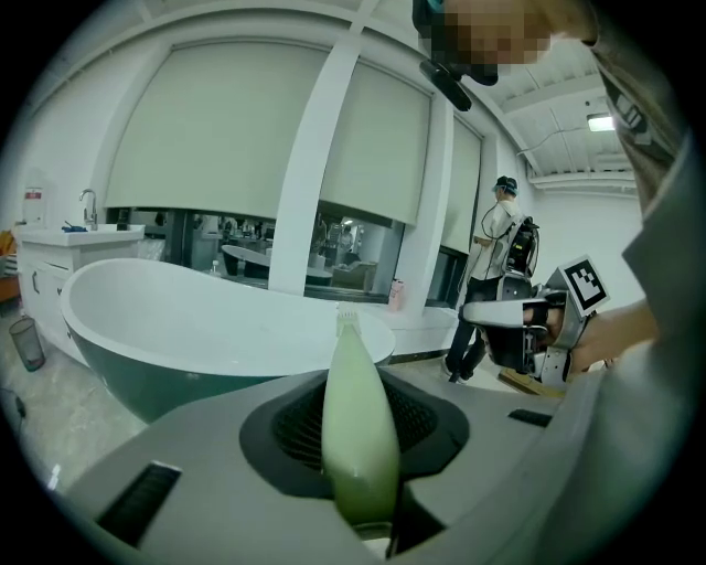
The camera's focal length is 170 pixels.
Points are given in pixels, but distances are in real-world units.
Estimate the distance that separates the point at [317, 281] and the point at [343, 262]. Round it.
0.3 metres.
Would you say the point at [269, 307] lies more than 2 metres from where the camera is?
No.
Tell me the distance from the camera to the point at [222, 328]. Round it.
0.7 metres.
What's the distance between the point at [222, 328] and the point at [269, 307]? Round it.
0.3 metres.
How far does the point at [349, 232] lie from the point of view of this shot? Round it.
1.3 metres.
